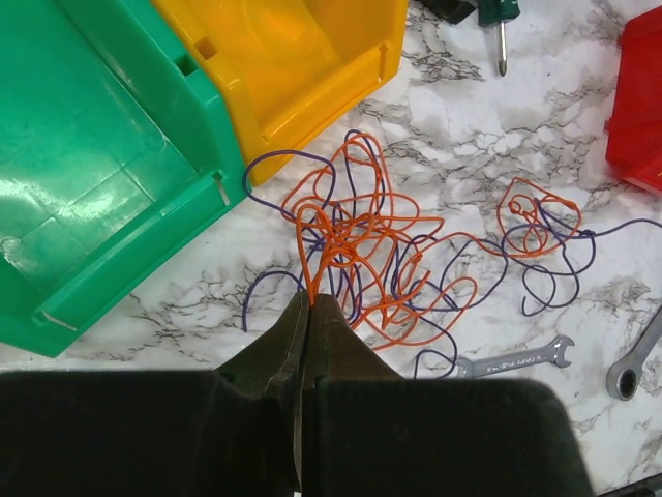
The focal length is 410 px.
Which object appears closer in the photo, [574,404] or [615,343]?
[574,404]

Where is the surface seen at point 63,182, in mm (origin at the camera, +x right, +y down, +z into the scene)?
(-134, -35, 199)

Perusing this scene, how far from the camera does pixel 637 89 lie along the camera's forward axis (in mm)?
379

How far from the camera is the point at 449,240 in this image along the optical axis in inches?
12.23

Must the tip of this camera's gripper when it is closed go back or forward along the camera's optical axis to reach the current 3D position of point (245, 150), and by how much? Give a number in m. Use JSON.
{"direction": "forward", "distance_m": 0.038}

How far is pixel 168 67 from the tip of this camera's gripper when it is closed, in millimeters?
105

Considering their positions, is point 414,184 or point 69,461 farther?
point 414,184

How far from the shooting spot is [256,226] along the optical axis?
245 millimetres

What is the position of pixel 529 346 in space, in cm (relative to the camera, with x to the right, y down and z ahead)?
(17.2, 8.2, 35.4)

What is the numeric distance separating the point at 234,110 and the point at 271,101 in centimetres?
8.5

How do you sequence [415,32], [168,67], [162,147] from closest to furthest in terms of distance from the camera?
1. [168,67]
2. [162,147]
3. [415,32]

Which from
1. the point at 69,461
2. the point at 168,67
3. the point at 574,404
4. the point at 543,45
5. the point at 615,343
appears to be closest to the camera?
the point at 69,461

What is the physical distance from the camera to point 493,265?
332 millimetres

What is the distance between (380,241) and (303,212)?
2.39 inches

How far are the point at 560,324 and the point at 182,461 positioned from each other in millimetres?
409

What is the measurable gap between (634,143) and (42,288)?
47.0 cm

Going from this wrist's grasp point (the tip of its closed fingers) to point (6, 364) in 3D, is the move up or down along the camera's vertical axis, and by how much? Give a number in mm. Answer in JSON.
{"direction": "down", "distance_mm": 35}

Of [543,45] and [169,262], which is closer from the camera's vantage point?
[169,262]

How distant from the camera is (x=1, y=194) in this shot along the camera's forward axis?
0.619 ft

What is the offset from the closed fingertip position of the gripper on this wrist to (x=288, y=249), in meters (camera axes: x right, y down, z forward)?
(-0.022, -0.022, 0.105)

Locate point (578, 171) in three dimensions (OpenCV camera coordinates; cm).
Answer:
(23.0, -7.7, 37.8)

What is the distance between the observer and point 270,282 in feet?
0.820

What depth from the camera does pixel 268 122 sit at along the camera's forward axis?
0.202m

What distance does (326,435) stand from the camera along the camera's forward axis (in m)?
0.030

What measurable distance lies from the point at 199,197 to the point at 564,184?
0.330 metres

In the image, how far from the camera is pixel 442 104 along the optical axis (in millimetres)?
305

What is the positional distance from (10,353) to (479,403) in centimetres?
23.6
